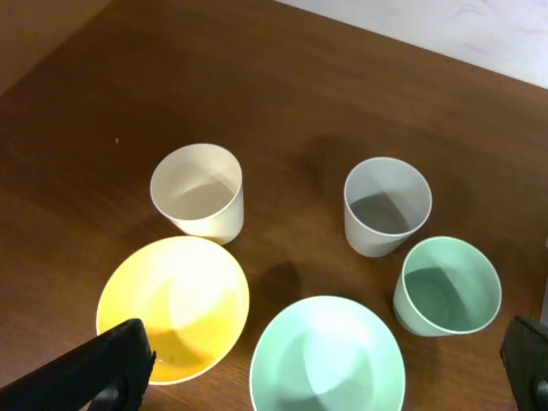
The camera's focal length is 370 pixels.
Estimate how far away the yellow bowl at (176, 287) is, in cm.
32.1
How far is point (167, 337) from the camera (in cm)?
33.2
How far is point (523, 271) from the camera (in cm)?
38.6
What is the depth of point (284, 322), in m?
0.315
